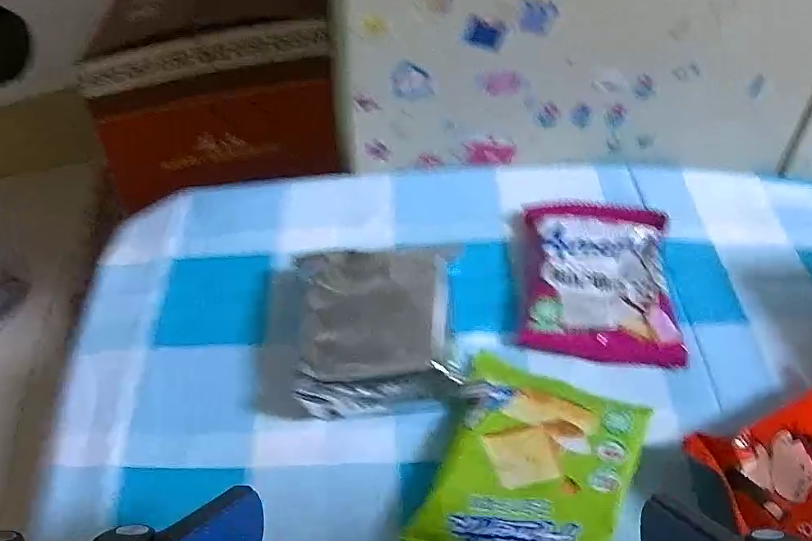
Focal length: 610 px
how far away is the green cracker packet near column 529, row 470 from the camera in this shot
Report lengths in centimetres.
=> 20.3cm
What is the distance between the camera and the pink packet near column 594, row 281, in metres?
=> 0.255m
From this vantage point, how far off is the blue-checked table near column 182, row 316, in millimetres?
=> 252mm
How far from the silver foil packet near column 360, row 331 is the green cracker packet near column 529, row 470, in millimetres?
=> 77mm
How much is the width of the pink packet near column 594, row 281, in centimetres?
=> 6.5cm
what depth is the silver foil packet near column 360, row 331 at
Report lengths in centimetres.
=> 21.7cm
